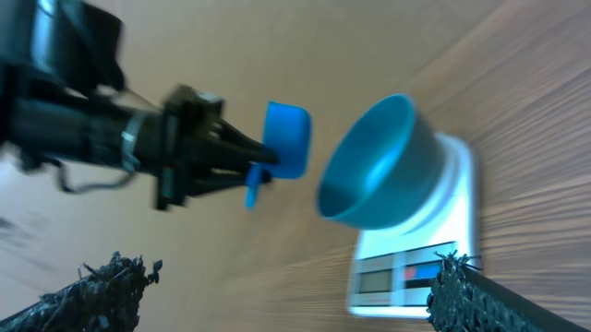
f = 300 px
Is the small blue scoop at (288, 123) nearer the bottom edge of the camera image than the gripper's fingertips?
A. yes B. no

B

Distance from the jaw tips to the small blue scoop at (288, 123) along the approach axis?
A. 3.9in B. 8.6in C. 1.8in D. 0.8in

B

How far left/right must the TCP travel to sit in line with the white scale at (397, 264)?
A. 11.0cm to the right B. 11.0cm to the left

A

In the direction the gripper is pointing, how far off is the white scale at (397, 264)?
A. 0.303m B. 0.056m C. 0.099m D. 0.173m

D

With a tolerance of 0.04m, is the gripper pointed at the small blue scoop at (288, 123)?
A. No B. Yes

B

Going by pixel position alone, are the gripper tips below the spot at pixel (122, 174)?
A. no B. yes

B

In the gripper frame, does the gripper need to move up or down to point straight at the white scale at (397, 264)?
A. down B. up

A

